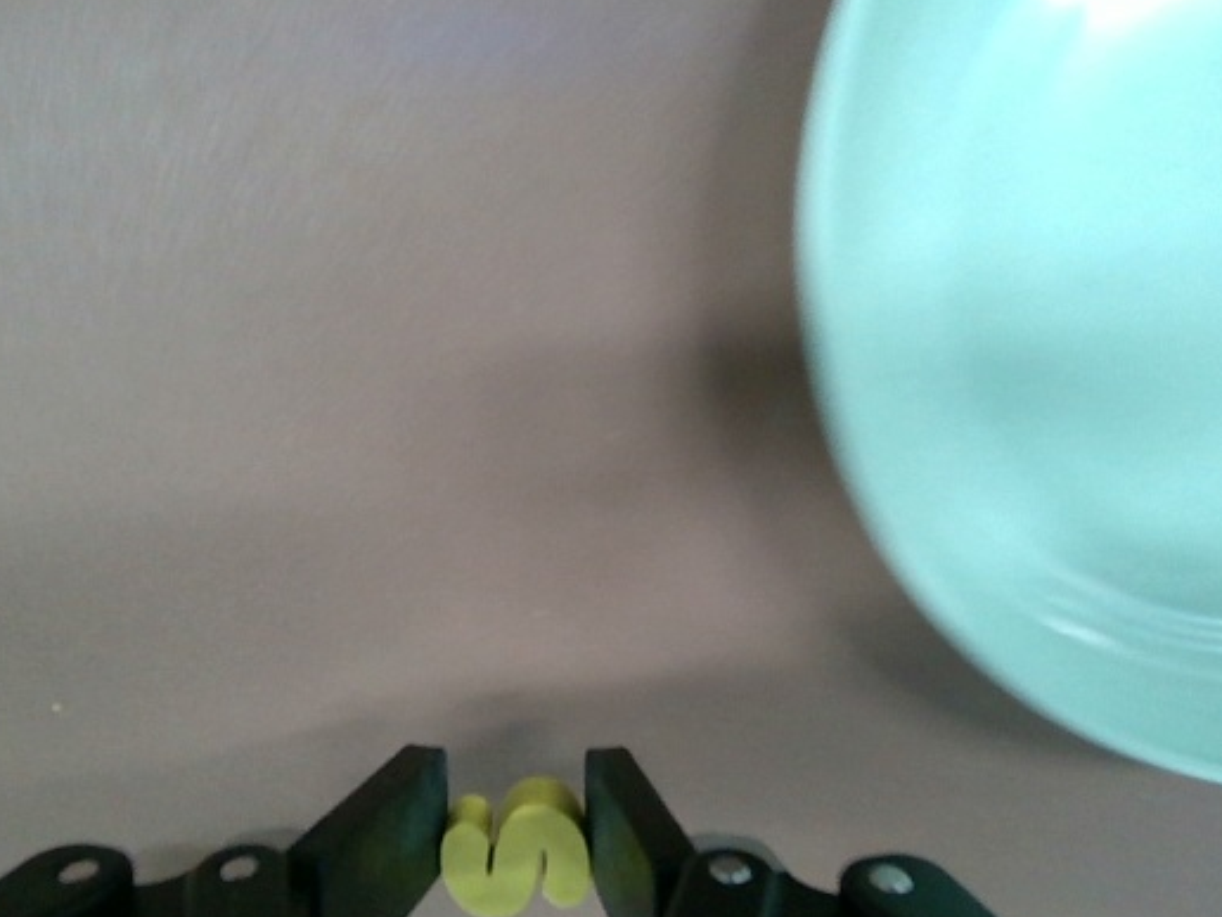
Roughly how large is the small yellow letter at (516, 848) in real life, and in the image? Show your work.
Physical span: about 2.3 cm
Opposite edges: (442, 862), (584, 836)
Span in pixels = sqrt((584 - 442)^2 + (862 - 836)^2) = 144 px
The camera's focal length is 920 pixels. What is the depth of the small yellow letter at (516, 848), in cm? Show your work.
Distance from the camera = focal length * physical span / span in pixels = 920 * 2.3 / 144 = 14.7 cm
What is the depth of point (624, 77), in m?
0.156
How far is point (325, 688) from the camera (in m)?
0.182
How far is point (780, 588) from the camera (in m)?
0.176
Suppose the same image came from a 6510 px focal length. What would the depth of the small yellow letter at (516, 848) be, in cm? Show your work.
Distance from the camera = focal length * physical span / span in pixels = 6510 * 2.3 / 144 = 104.0 cm
